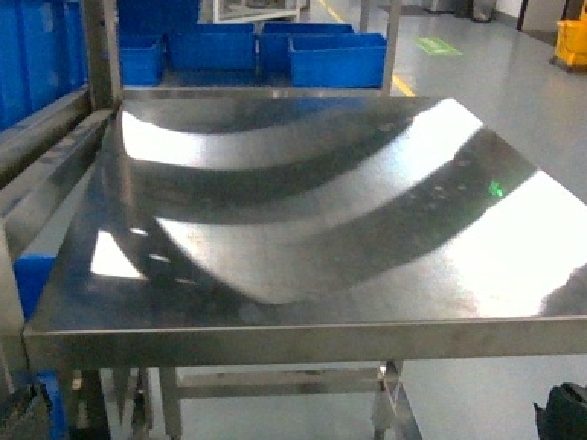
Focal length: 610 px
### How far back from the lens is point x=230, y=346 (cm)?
44.9

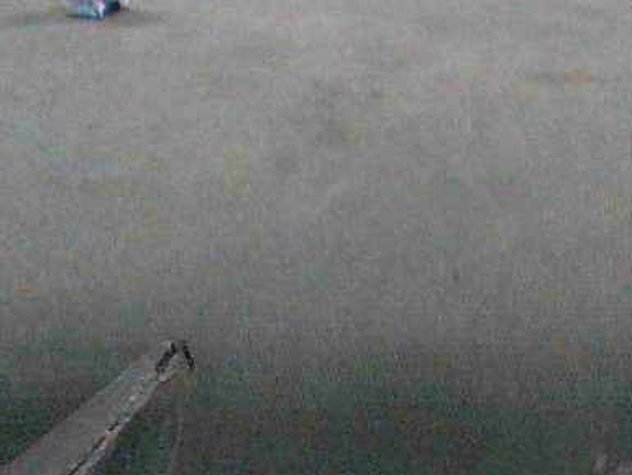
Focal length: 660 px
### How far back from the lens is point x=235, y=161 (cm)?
28.9

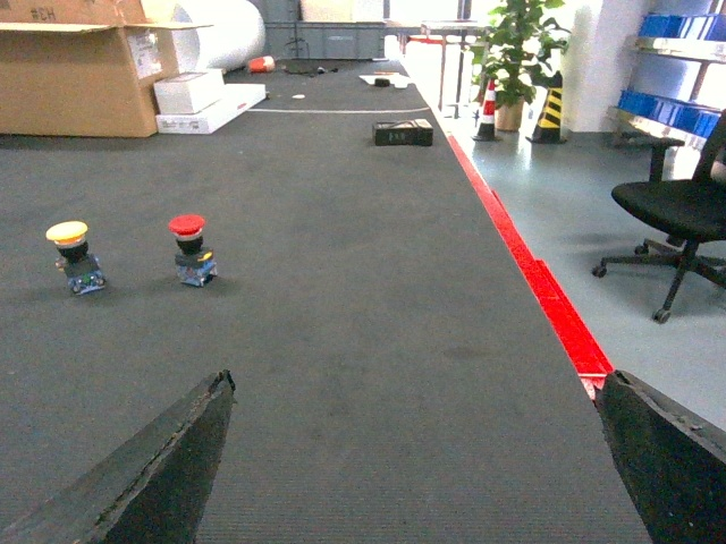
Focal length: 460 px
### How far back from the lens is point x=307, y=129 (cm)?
124.7

